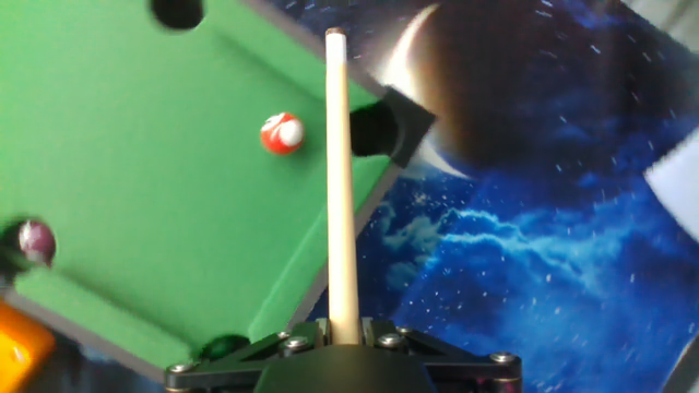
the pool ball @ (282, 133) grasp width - 27 mm.
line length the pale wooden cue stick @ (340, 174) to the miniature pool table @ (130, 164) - 183 mm.
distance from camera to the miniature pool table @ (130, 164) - 309 mm.
